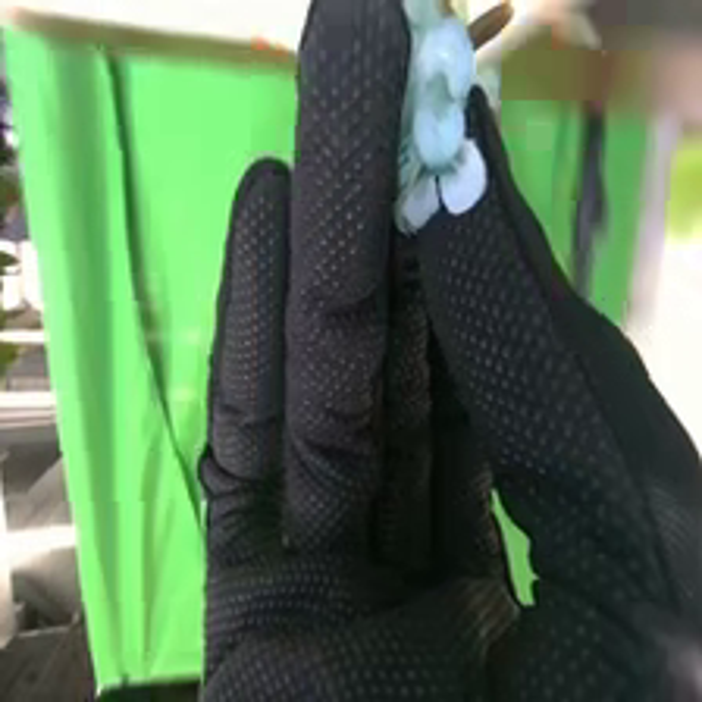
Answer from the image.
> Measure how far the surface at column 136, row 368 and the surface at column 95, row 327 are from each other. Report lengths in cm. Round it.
About 15 centimetres, straight-line.
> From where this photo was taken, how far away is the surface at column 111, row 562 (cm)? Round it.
Depth: 115 centimetres.
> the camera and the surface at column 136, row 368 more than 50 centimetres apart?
Yep
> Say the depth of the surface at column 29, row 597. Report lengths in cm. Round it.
Looks like 309 centimetres.
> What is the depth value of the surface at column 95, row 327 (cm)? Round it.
The camera is 109 centimetres from the surface at column 95, row 327.
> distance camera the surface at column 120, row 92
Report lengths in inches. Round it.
40 inches from the camera.
